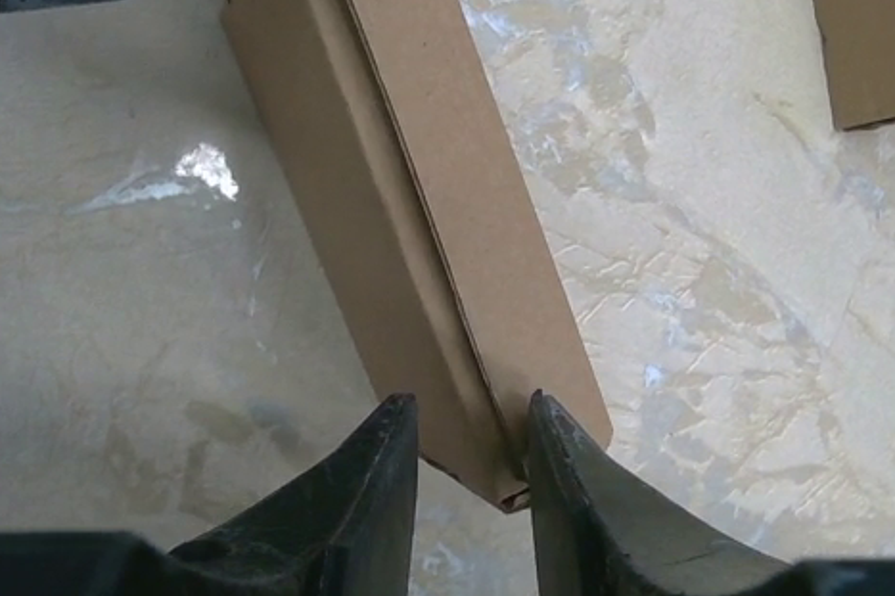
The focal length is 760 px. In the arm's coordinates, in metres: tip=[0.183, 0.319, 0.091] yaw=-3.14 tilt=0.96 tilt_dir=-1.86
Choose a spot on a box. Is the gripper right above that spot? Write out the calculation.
Box: pixel (344, 22)
Where the gripper would land: (469, 412)
Offset right in the picture ≈ -0.027 m
Offset up in the picture ≈ 0.072 m
Picture right, in the arm's axes = (cos(yaw), sin(yaw)) = (cos(-3.14), sin(-3.14)) = (-1.000, -0.002)
Picture up, in the arm's axes = (-sin(yaw), cos(yaw)) = (0.002, -1.000)
Move = offset right × picture right + offset up × picture up = -0.027 × (-1.000, -0.002) + 0.072 × (0.002, -1.000) = (0.027, -0.072) m
Target = tip + move = (0.183, 0.319) + (0.027, -0.072) = (0.210, 0.247) m
Distance to move = √(0.027² + (-0.072)²) = 0.077 m
Lined up (within 0.02 m)? 0.077 ≥ 0.02, so no
